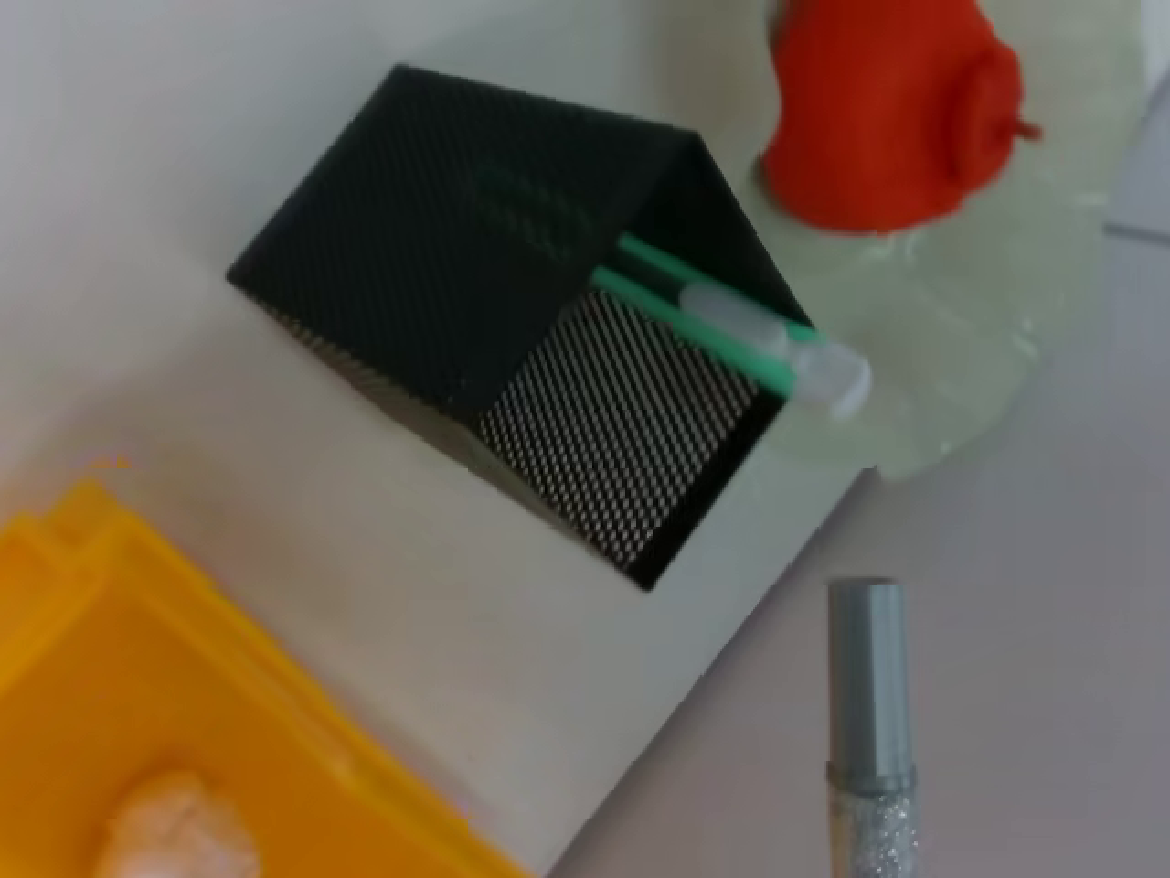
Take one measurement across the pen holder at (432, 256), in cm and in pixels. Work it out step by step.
Physical size ≈ 12.8 cm
Opposite edges: (344, 132), (762, 431)
Apparent size = √((762 - 344)² + (431 - 132)²) = 514 px
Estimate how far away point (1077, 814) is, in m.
0.37
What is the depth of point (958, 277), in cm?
43.8
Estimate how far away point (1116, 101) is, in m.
0.41
